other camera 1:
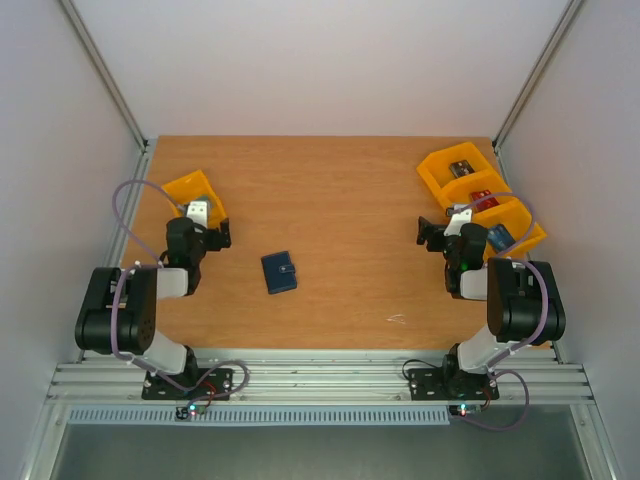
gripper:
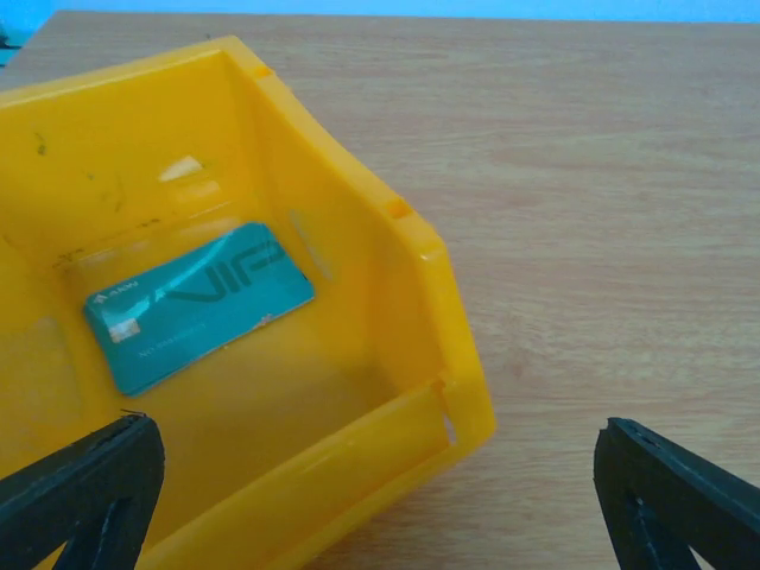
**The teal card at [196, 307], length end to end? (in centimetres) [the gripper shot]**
9 centimeters

